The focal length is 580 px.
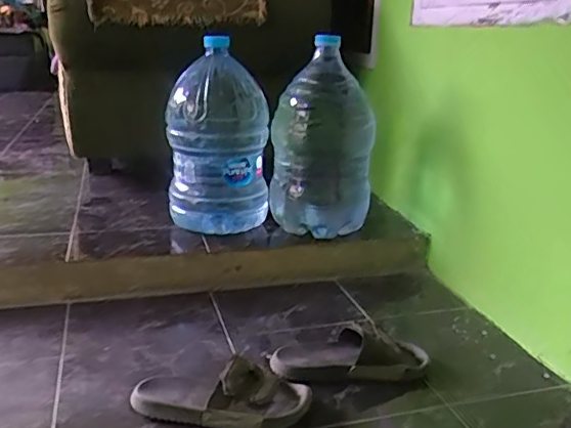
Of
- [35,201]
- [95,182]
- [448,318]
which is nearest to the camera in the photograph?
[448,318]

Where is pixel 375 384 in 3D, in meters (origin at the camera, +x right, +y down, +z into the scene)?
(0.141, 0.268, 0.906)

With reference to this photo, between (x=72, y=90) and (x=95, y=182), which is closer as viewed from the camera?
(x=72, y=90)

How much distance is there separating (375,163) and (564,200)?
576 millimetres

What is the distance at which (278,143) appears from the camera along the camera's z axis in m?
1.27

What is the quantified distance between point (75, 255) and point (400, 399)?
0.71 m

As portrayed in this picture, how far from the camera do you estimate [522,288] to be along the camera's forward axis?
1046 mm

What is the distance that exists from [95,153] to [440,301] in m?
0.91

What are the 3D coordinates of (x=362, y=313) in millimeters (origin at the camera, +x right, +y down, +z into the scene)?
(151, 196, 1131)

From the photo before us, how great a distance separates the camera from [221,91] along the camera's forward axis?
119.4 cm

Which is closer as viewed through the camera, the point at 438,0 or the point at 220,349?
the point at 220,349

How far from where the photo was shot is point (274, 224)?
53.21 inches

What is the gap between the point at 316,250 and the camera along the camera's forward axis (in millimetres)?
1213

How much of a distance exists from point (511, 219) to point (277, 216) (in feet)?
1.63

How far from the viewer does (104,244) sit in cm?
123.7

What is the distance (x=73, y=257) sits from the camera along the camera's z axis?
118.4cm

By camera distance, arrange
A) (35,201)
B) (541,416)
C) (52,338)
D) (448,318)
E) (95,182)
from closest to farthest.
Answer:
(541,416) < (52,338) < (448,318) < (35,201) < (95,182)

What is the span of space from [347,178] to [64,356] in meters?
0.66

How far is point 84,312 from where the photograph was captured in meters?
1.10

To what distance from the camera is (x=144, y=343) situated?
1.02 meters

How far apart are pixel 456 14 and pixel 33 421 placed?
3.398 ft

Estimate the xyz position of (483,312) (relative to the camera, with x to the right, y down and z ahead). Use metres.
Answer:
(0.393, 0.196, 1.146)
